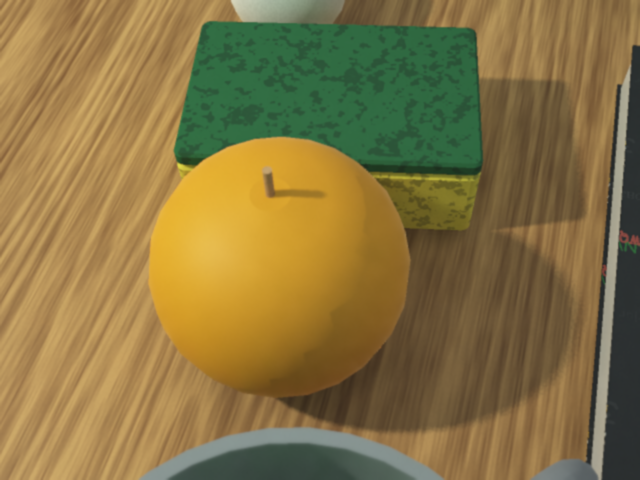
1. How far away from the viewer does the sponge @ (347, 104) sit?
Around 0.274 metres.
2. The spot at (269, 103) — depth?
Around 0.276 metres.
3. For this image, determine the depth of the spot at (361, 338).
Around 0.217 metres.
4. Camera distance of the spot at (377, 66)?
Around 0.284 metres.
